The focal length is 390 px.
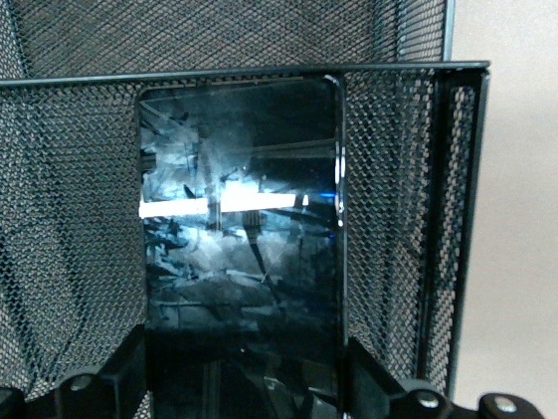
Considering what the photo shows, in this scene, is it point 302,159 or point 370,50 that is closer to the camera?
point 302,159

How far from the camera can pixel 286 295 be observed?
0.437 feet

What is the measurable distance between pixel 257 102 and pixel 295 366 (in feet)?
0.300

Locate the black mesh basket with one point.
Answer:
(55, 160)

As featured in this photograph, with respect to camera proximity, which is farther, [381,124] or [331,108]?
[381,124]

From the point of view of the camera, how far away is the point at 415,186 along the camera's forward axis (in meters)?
0.176

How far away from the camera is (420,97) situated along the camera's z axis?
15.1cm

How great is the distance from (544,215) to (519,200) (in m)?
0.025

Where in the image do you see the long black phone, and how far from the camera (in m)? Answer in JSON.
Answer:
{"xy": [240, 220], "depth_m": 0.131}

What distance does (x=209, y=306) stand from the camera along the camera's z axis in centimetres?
13.5

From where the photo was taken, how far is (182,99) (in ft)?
0.418

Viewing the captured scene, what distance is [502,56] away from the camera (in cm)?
25.7

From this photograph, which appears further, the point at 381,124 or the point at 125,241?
the point at 125,241

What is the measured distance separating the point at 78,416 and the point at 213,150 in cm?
8.4

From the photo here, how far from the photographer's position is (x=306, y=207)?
13.0cm

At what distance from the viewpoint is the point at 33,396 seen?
0.825 feet

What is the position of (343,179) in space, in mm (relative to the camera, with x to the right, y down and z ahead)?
(22, -10, 130)

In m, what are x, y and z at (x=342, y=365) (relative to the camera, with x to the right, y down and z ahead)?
(0.022, 0.053, 0.132)

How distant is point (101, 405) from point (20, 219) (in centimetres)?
20.2
